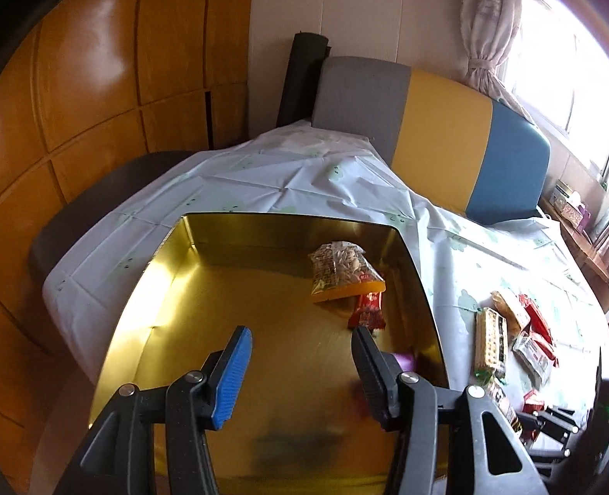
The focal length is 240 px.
[request] Check whether the small red candy packet at x=369, y=313 lies at a greater depth than the purple packet at x=406, y=361.
[reply] Yes.
[request] I'd like to know the distance between the purple packet at x=406, y=361 and the surface at x=278, y=428. [m]
[reply] About 0.119 m.
[request] For my depth test, please say which of the surface at x=278, y=428 and the open box at x=268, y=233 is the farther object.
[reply] The open box at x=268, y=233.
[request] Quick one: depth of the surface at x=342, y=244 (m)?
[reply] About 0.265 m.
[request] Which is closer to where the photo was taken from, the surface at x=466, y=180 or the surface at x=146, y=326?
[reply] The surface at x=146, y=326.
[request] The surface at x=287, y=76 farther than the surface at x=131, y=185 by (m)?
[reply] About 0.479 m.
[request] Tell me the distance from the viewpoint to the surface at x=210, y=347. [m]
[reply] About 0.201 m.
